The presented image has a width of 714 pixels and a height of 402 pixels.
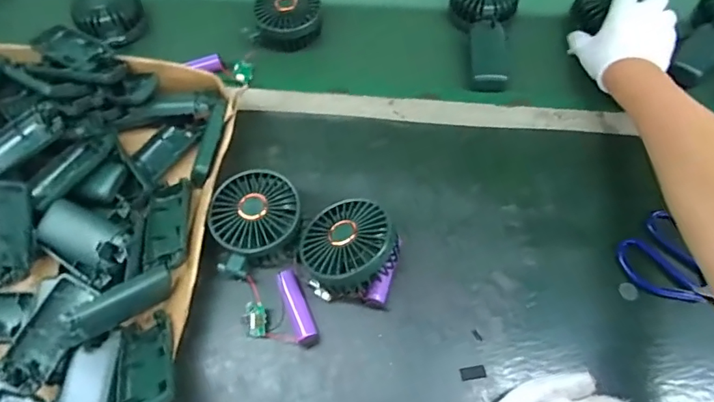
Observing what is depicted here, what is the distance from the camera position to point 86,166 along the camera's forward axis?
47.7cm

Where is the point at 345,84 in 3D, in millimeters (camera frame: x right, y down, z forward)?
(-15, -150, 621)

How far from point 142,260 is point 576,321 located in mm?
406

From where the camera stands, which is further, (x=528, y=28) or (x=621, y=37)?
(x=528, y=28)

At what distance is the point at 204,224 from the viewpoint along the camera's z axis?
45.5 cm

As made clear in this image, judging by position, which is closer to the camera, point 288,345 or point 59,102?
point 288,345

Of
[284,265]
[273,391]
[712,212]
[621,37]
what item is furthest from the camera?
[621,37]

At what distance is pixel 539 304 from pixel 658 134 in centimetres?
18.1

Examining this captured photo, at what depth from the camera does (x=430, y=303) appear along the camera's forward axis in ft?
1.49

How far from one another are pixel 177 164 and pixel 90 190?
0.09 m

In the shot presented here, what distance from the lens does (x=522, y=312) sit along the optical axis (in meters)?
0.44

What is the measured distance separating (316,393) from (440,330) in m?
0.12

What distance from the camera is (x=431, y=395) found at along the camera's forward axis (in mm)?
413

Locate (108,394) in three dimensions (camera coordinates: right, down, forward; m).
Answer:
(-0.206, 0.161, 0.404)

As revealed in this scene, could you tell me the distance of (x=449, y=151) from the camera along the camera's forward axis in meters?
0.53

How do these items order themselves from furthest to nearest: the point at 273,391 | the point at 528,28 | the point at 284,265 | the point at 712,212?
1. the point at 528,28
2. the point at 284,265
3. the point at 273,391
4. the point at 712,212

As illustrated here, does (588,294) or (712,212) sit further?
(588,294)

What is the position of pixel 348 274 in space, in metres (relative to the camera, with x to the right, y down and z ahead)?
(-0.007, 0.062, 0.409)

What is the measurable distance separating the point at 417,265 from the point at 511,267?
0.09m

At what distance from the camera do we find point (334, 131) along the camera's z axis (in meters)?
0.52

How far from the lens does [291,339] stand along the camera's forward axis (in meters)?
0.44

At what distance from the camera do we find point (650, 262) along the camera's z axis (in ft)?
1.51

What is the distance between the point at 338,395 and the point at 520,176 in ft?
0.94
